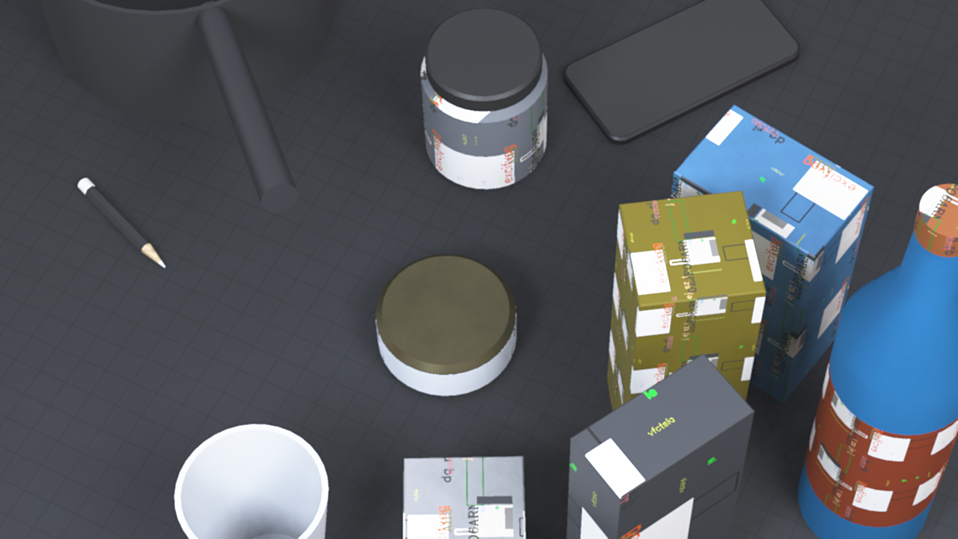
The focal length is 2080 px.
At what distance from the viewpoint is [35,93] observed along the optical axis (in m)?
1.391

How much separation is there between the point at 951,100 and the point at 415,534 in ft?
1.628

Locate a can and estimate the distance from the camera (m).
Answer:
(446, 325), 1.249 m

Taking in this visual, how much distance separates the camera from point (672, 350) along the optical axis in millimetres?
1114

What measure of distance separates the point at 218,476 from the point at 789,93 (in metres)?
0.479

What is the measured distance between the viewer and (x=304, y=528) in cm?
119.2

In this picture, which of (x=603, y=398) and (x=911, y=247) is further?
(x=603, y=398)

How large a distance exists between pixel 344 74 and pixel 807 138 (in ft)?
1.018

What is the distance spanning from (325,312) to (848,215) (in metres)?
0.344

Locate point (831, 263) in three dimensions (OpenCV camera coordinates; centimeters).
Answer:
(19.6, -0.4, 115.6)

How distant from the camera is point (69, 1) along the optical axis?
4.257 ft

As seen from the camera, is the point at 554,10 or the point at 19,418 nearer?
the point at 19,418

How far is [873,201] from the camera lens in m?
1.333

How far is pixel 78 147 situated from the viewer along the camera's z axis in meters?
1.367

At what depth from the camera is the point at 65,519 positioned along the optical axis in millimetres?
1223

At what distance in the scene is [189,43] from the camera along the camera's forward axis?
1.304m

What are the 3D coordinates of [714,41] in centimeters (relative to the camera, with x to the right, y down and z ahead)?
(15.8, -15.3, 139.5)

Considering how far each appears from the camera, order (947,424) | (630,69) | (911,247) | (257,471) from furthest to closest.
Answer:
1. (630,69)
2. (257,471)
3. (947,424)
4. (911,247)

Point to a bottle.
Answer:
[890,392]
